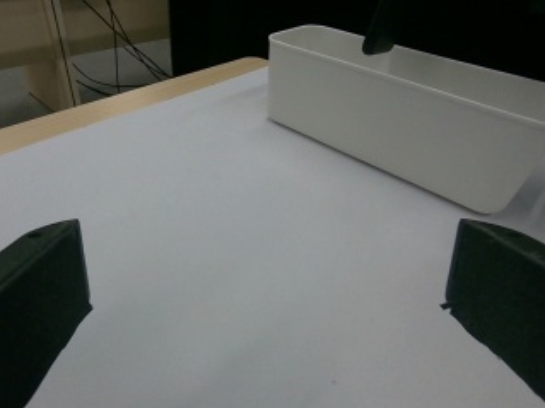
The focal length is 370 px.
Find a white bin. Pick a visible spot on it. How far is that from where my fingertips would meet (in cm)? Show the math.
Where the fingertips would meet: pixel (269, 229), depth ≈ 11.4 cm
White bin: pixel (451, 123), depth ≈ 30.8 cm
Forward = object depth − fingertip depth = 30.8 − 11.4 = 19.4 cm
Right of the fingertips ≈ 16.9 cm
Down from the fingertips ≈ -7.6 cm
Total distance = √(forward² + right² + down²) = √(19.4² + 16.9² + (-7.6)²) = 26.8 cm
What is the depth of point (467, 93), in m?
0.375
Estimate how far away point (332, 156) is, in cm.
40.2
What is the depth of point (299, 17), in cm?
111.3
